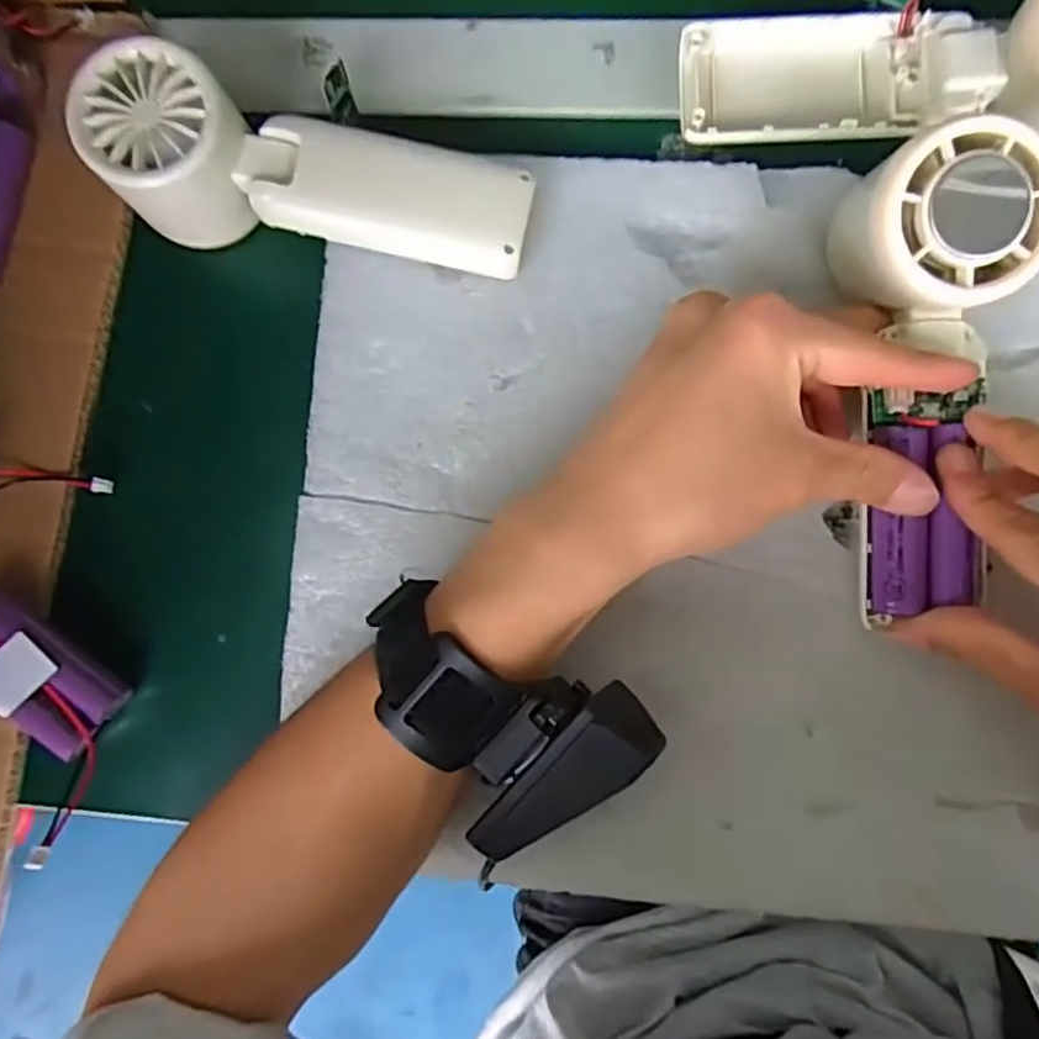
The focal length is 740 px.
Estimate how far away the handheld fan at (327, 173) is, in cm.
29.2
